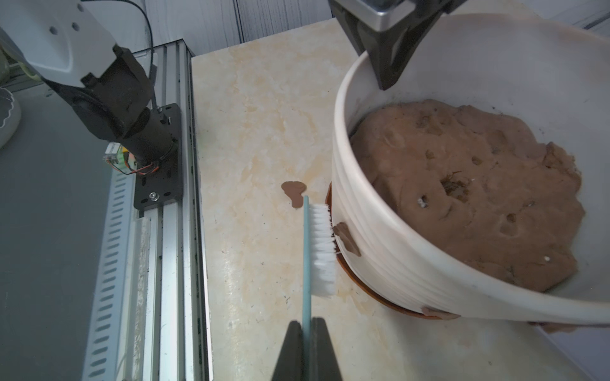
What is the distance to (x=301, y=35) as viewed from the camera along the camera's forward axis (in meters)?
0.478

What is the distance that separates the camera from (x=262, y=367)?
0.229 m

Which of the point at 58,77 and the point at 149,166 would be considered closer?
the point at 58,77

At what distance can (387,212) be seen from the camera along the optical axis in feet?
0.323

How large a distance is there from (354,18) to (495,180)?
151 millimetres

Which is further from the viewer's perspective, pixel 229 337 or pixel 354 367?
pixel 229 337

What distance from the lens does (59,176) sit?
1.208ft

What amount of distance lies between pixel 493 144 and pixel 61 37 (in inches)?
15.61

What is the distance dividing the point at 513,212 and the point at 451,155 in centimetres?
5.4

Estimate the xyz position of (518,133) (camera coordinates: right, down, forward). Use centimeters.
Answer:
(17.9, -5.0, 17.6)

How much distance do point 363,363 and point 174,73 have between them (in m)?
0.580

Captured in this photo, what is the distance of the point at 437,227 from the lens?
14.6 centimetres

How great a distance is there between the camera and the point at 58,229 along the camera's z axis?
1.066ft

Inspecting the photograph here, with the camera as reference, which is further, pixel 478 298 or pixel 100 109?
pixel 100 109

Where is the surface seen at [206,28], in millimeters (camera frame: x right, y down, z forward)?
(-228, -380, 511)

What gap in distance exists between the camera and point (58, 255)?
0.307 meters

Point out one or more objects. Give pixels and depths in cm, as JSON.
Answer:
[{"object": "brush", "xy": [322, 247], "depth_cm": 11.4}]

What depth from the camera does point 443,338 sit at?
0.724ft
